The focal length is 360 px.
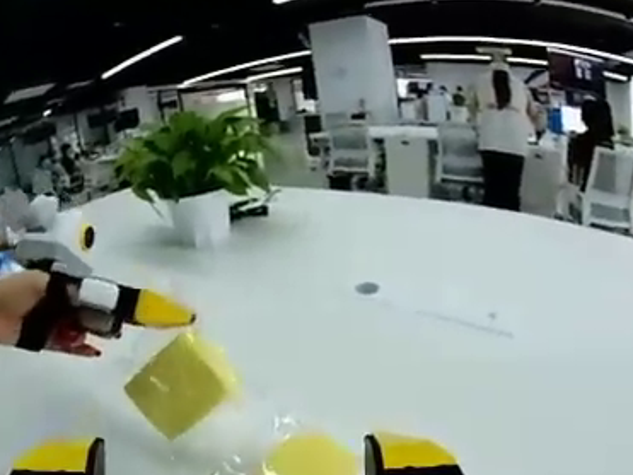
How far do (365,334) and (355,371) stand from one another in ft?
0.254

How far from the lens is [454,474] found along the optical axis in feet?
0.234

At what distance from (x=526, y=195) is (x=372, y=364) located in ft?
9.030

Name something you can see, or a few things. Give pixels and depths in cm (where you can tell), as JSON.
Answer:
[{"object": "yellow square silicone block", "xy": [181, 381], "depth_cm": 26.8}, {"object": "potted plant", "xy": [195, 161], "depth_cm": 73.6}, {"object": "white table", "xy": [540, 375]}, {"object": "round yellow block", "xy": [309, 472], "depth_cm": 23.9}]

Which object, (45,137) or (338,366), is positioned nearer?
(338,366)

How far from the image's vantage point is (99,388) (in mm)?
376

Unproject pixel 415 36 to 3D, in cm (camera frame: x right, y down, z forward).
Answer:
(192.4, -353.8, 554.2)

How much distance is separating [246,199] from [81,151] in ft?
18.002

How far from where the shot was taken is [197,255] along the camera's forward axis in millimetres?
795

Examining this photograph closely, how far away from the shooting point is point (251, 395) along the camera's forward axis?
37.6 centimetres

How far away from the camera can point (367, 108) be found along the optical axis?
17.937 feet

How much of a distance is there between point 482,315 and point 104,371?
0.556 meters

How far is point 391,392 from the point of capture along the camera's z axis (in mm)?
372

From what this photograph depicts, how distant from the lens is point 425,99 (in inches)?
212.39

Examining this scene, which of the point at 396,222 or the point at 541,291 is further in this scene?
the point at 396,222

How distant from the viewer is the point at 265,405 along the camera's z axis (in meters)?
0.360

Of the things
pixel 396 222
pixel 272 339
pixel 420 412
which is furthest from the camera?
pixel 396 222

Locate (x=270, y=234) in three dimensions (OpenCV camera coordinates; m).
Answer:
(-0.112, -0.007, 0.877)
